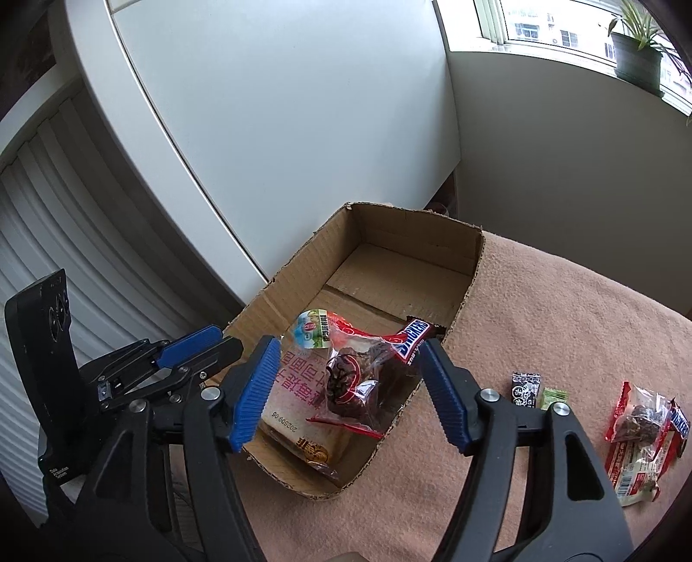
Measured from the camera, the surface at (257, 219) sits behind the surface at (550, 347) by 9.0 cm.
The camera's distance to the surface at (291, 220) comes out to 31.1 cm.
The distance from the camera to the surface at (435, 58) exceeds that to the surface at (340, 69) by 14.3 cm.
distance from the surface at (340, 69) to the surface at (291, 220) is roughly 21.5 cm
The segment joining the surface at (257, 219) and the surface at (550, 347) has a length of 32.3 cm.
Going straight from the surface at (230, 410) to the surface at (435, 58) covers 66.2 cm.
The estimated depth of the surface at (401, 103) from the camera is 39.1 cm.
